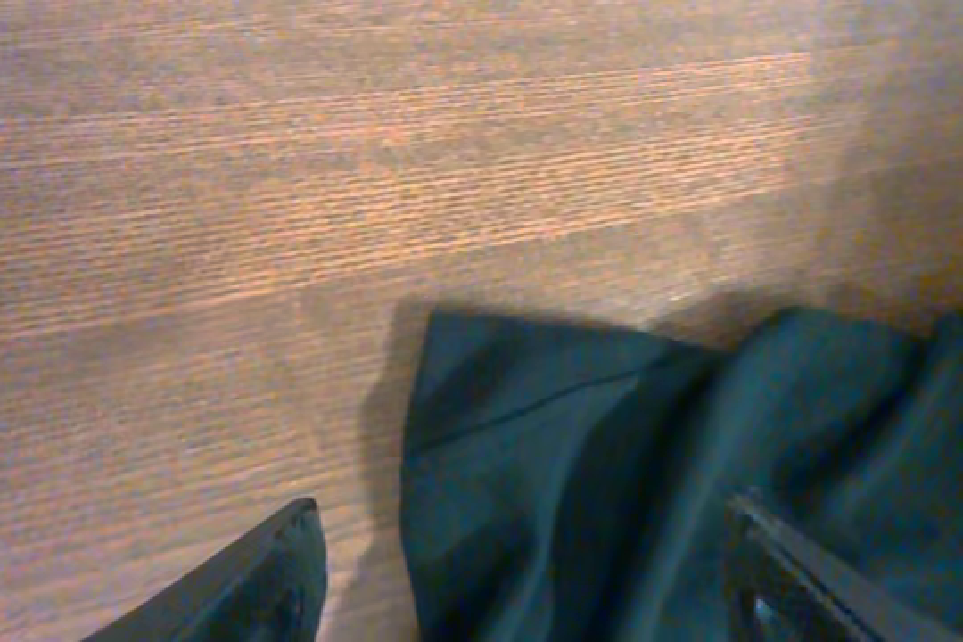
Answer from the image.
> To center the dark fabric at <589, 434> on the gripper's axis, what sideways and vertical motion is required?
The gripper should go 22 millimeters to the right and 48 millimeters down.
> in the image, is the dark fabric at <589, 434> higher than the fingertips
Yes.
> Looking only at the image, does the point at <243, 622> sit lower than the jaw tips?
Yes.
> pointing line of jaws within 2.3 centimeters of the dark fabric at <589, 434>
no
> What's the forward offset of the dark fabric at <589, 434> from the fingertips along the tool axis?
About 88 millimeters, forward only.
